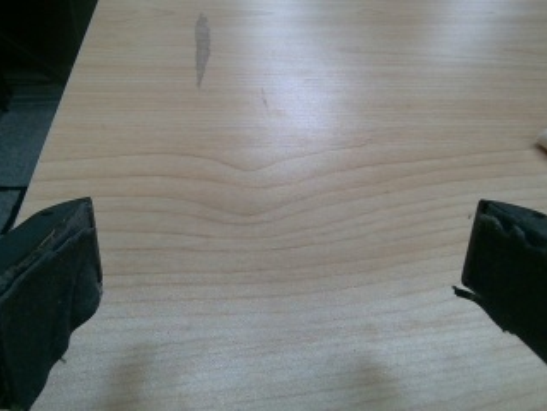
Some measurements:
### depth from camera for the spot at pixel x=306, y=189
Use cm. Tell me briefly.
Roughly 16 centimeters.

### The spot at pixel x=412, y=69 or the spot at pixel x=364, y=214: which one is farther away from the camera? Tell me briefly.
That's the spot at pixel x=412, y=69.

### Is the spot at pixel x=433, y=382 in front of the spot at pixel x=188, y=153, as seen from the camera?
Yes

